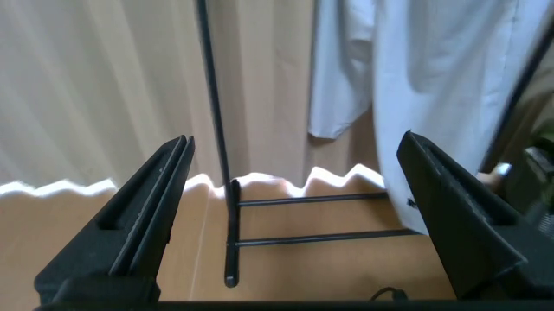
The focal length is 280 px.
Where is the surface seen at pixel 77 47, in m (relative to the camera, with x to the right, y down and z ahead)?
(-0.516, -0.285, 0.727)

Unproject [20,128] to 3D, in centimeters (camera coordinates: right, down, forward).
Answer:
(-80.0, -8.7, 87.4)

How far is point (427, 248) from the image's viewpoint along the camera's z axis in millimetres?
846

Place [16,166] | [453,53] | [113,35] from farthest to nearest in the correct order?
[16,166], [113,35], [453,53]

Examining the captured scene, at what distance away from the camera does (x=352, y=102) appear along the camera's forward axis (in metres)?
0.804

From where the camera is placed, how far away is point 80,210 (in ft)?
3.246

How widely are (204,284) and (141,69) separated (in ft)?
1.992

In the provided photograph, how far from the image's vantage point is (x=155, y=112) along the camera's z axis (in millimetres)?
833

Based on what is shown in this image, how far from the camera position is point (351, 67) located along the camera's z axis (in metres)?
0.715

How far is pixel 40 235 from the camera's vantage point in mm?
911

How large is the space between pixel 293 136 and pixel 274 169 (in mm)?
197

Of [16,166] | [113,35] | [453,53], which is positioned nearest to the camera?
[453,53]

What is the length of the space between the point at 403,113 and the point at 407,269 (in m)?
0.470

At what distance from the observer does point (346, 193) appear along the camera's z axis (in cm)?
101.7

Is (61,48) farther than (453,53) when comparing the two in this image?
Yes

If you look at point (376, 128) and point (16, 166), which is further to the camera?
point (16, 166)

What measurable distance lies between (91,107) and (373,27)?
0.791 meters

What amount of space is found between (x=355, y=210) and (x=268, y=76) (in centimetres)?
52.7

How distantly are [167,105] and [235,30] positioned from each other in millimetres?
295

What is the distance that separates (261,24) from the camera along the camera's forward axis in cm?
74.0

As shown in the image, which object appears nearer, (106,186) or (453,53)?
(453,53)

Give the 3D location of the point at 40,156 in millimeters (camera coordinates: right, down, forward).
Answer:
(-801, 2, 949)

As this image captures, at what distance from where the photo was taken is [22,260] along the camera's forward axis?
84.5cm
